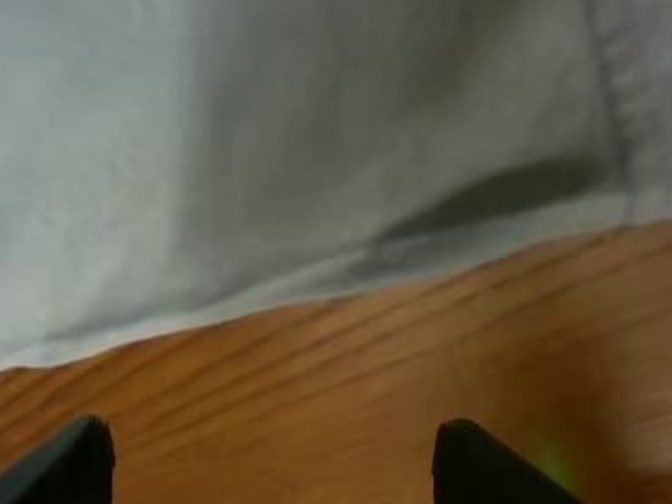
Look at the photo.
Operator: Estimate how far the pale tagged garment at <89, 130> sits to the left or right of the gripper tips.
Robot: 4.2 cm left.
Operator: How far ahead of the fingertips, along the gripper's axis, is the pale tagged garment at <89, 130>?
Robot: 5.9 cm.
Operator: up or down in the picture so the gripper points at the pale tagged garment at <89, 130>
Robot: Up.
